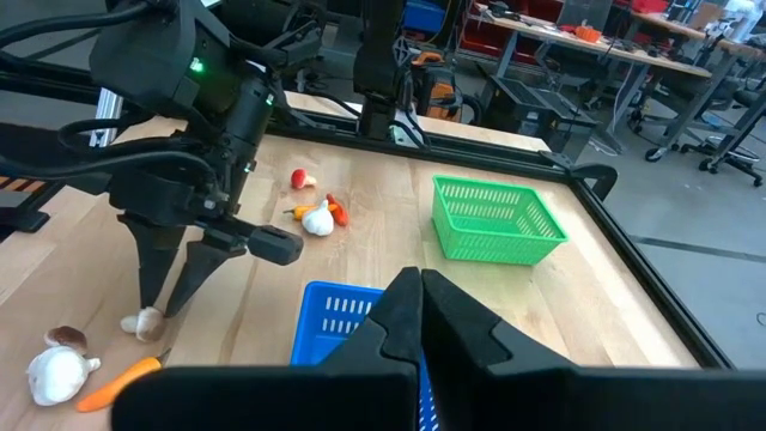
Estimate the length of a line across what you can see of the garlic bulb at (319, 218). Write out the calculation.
True span ≈ 3.4 cm
Edge pixels: (303, 224), (332, 215)
Span in pixels = sqrt((332 - 303)^2 + (224 - 215)^2) = 30 px
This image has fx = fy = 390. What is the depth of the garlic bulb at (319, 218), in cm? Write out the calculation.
Depth = focal length * true span / span in pixels = 390 * 3.4 / 30 = 44.2 cm
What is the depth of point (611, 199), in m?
2.521
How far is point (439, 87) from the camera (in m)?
2.034
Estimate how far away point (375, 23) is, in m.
0.520
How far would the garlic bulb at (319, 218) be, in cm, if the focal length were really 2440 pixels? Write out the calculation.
Depth = focal length * true span / span in pixels = 2440 * 3.4 / 30 = 276.5 cm
